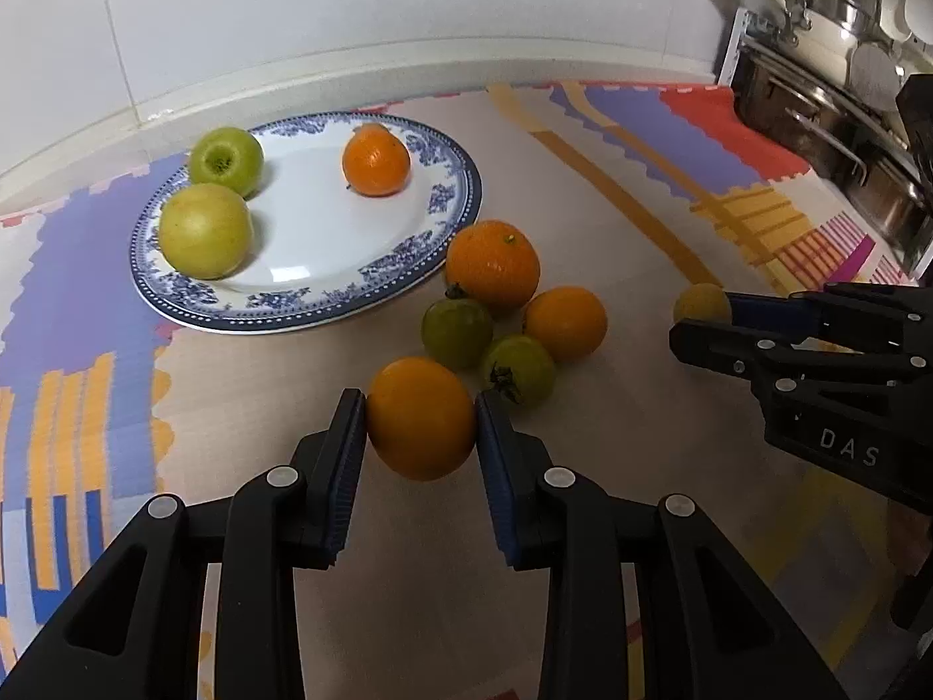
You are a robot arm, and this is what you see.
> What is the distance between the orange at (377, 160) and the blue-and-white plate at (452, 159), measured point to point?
2.2 inches
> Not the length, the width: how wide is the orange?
1.7 inches
